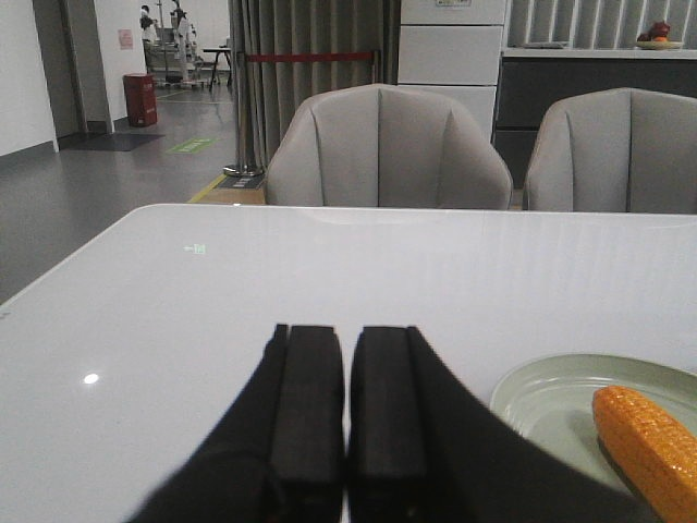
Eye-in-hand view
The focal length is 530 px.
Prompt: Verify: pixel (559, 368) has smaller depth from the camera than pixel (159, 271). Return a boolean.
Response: True

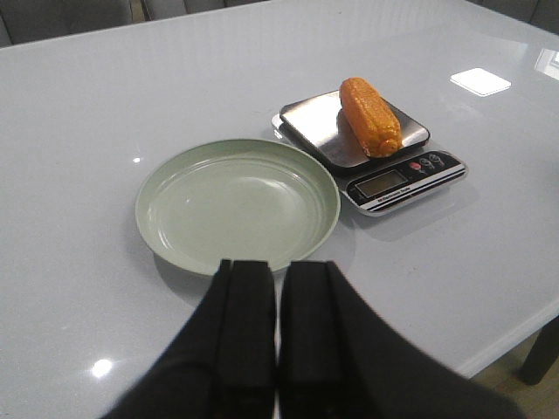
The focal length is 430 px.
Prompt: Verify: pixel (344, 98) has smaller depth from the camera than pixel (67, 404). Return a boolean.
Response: False

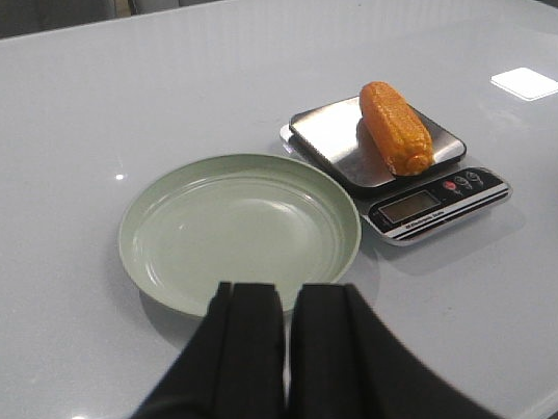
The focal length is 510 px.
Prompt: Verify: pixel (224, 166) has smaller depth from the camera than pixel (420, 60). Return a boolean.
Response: True

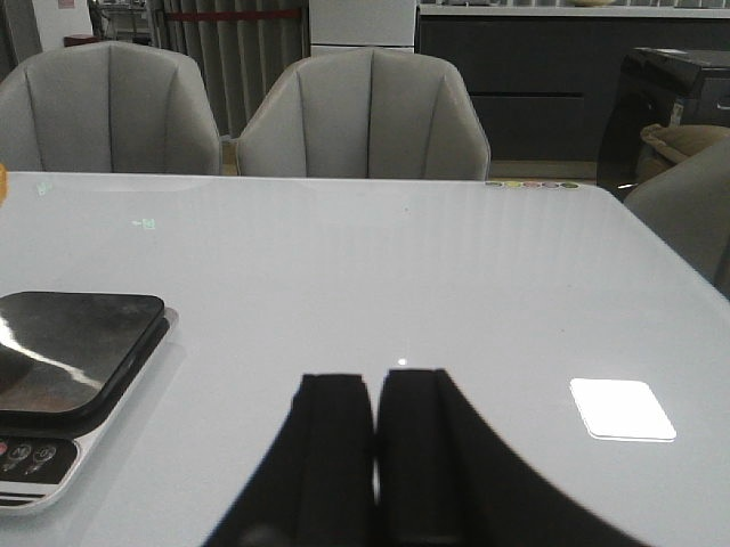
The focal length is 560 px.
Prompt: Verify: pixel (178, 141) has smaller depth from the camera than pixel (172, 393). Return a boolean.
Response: False

